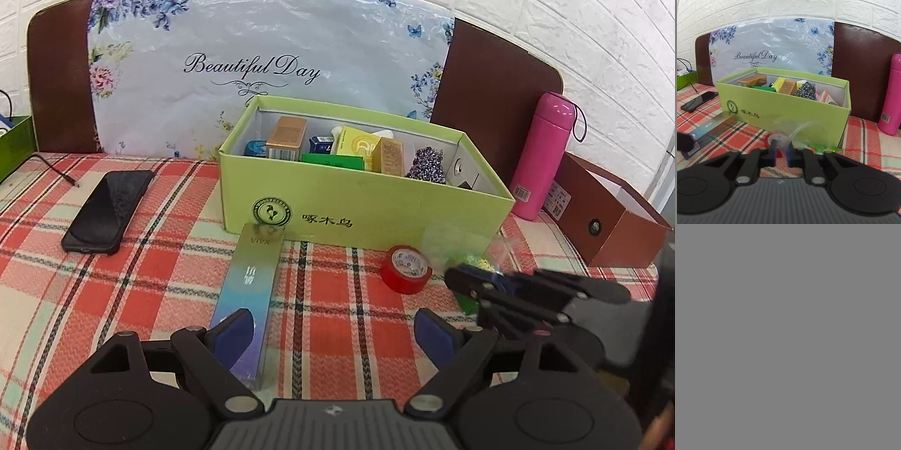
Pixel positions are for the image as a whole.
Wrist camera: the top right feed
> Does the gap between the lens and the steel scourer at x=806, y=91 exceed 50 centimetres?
no
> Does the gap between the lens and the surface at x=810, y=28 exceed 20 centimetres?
yes
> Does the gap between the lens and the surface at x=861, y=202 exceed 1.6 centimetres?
yes
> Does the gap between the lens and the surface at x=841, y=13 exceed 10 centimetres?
yes
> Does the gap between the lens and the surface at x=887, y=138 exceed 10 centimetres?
yes
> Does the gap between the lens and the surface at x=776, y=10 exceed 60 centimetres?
no
